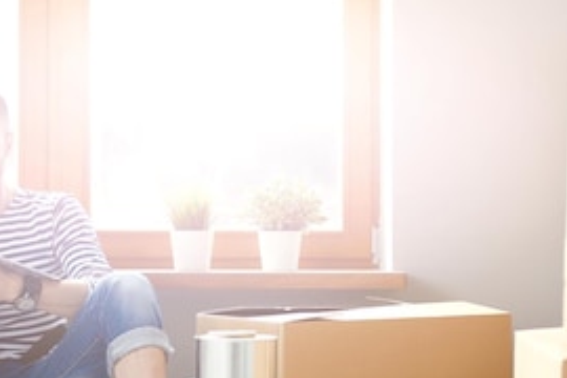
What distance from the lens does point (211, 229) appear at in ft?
9.26

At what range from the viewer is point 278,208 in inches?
111

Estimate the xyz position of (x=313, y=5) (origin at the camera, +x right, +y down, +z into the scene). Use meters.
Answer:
(0.07, -0.41, 3.08)

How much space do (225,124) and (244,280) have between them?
1.37 feet

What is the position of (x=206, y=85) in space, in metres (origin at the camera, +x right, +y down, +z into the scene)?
(-0.17, -0.23, 3.04)

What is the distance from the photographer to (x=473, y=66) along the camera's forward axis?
2.93 meters

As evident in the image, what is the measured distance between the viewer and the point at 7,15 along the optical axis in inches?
119

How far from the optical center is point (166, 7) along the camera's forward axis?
305 cm

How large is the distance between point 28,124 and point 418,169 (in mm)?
853

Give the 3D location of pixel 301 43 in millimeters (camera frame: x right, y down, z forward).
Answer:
(38, -325, 3072)

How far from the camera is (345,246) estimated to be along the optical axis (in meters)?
3.02

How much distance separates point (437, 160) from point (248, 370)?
1.13 m

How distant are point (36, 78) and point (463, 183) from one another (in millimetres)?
949

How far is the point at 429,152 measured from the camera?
9.56ft

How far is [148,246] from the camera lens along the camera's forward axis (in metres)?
2.98

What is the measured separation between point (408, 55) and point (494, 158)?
0.28m

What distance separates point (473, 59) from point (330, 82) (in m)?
0.33

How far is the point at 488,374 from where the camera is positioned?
2.50m
